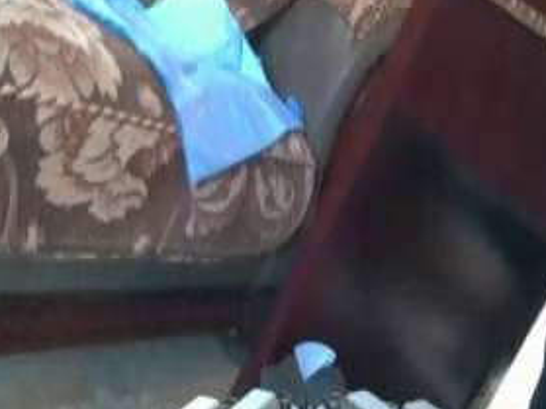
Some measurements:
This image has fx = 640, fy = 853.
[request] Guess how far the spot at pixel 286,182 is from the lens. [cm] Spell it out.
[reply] One hundred twenty-three centimetres
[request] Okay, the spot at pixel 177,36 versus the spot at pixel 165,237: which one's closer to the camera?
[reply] The spot at pixel 165,237
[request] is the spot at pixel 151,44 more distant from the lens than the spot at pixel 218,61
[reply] No
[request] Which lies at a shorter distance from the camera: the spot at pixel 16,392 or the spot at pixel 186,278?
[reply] The spot at pixel 16,392
